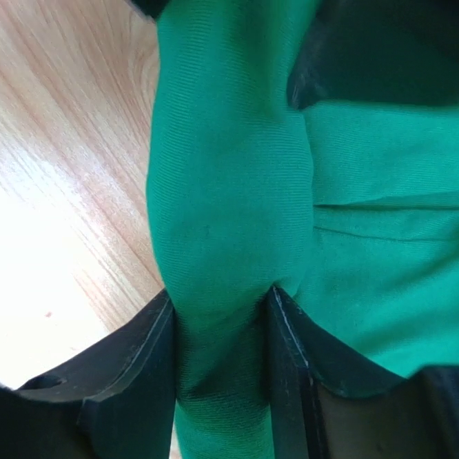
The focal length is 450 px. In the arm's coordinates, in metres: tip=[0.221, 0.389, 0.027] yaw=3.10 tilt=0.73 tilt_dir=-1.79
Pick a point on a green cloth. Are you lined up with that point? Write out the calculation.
Green cloth: pixel (455, 229)
Going straight down, the gripper lands at: (220, 297)
Offset right in the picture ≈ 0.090 m
Offset up in the picture ≈ 0.019 m
Picture right, in the arm's axes = (cos(yaw), sin(yaw)) = (cos(3.10), sin(3.10)) = (-0.999, 0.042)
Picture up, in the arm's axes = (-sin(yaw), cos(yaw)) = (-0.042, -0.999)
Move = offset right · picture right + offset up · picture up = 0.090 · (-0.999, 0.042) + 0.019 · (-0.042, -0.999) = (-0.091, -0.015) m
New position = tip + move = (0.221, 0.389) + (-0.091, -0.015) = (0.130, 0.374) m
Distance to move = √((-0.091)² + (-0.015)²) = 0.092 m
Lined up (within 0.02 m)? 0.092 ≥ 0.02, so no
